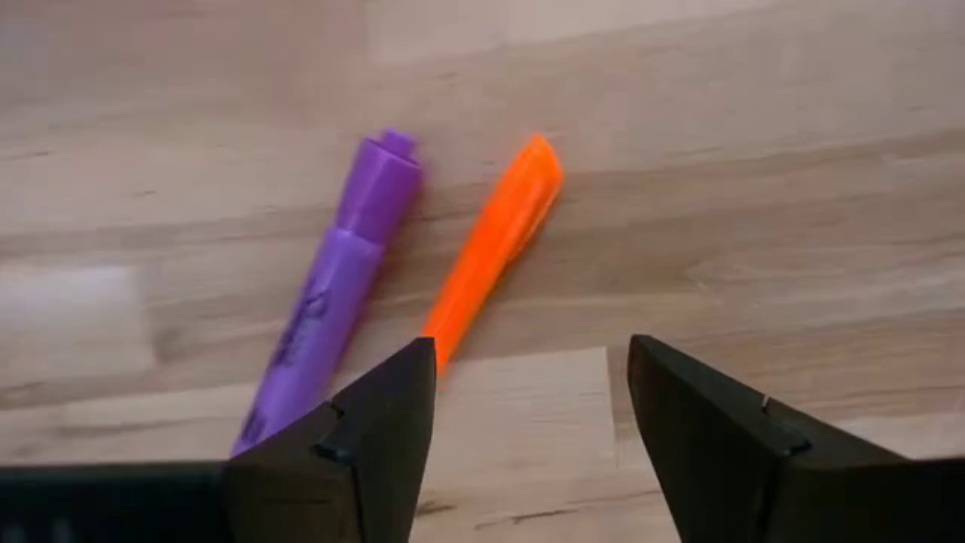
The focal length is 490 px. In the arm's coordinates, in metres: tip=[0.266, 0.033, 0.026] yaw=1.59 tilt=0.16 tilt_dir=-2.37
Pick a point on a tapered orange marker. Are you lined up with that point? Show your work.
Tapered orange marker: pixel (490, 248)
Going straight down, the gripper lands at: (541, 300)
Offset right in the picture ~ -0.015 m
Offset up in the picture ~ 0.017 m
Picture right, in the arm's axes = (cos(yaw), sin(yaw)) = (cos(1.59), sin(1.59)) = (-0.019, 1.000)
Picture up, in the arm's axes = (-sin(yaw), cos(yaw)) = (-1.000, -0.019)
Move = offset right * picture right + offset up * picture up = -0.015 * (-0.019, 1.000) + 0.017 * (-1.000, -0.019) = (-0.017, -0.015) m
Goal = tip + move = (0.266, 0.033) + (-0.017, -0.015) = (0.249, 0.018) m
Length of the move = sqrt((-0.017)**2 + (-0.015)**2) = 0.023 m
Lined up (within 0.02 m)? 0.023 >= 0.02, so no
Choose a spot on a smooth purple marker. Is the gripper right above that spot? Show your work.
Smooth purple marker: pixel (324, 294)
Going straight down, the gripper lands at: (541, 300)
Offset right in the picture ~ -0.062 m
Offset up in the picture ~ 0.003 m
Picture right, in the arm's axes = (cos(yaw), sin(yaw)) = (cos(1.59), sin(1.59)) = (-0.019, 1.000)
Picture up, in the arm's axes = (-sin(yaw), cos(yaw)) = (-1.000, -0.019)
Move = offset right * picture right + offset up * picture up = -0.062 * (-0.019, 1.000) + 0.003 * (-1.000, -0.019) = (-0.002, -0.062) m
Goal = tip + move = (0.266, 0.033) + (-0.002, -0.062) = (0.264, -0.029) m
Length of the move = sqrt((-0.002)**2 + (-0.062)**2) = 0.062 m
Lined up (within 0.02 m)? 0.062 >= 0.02, so no
